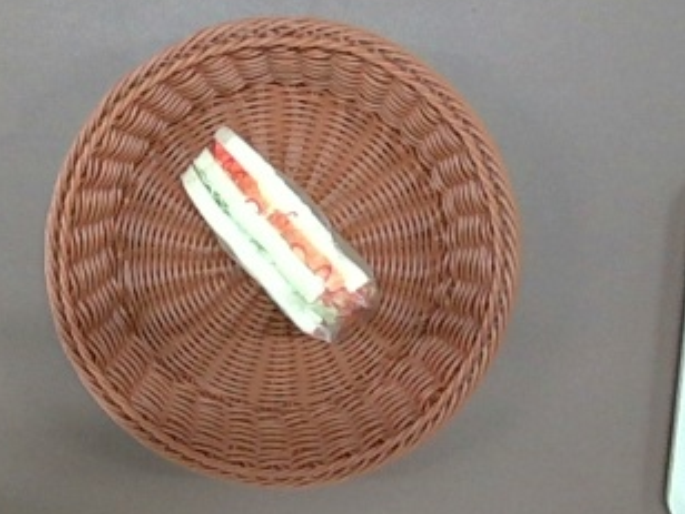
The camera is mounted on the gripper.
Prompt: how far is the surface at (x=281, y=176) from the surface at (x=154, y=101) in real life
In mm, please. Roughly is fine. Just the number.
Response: 93

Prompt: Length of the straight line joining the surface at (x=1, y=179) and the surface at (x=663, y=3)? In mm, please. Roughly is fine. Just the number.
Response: 448

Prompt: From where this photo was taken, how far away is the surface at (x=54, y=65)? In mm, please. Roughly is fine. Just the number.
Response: 553

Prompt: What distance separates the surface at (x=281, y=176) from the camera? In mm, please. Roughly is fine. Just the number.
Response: 510

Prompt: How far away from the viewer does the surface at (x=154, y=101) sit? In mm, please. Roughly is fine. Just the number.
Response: 524

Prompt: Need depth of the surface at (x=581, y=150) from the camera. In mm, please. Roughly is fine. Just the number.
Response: 593

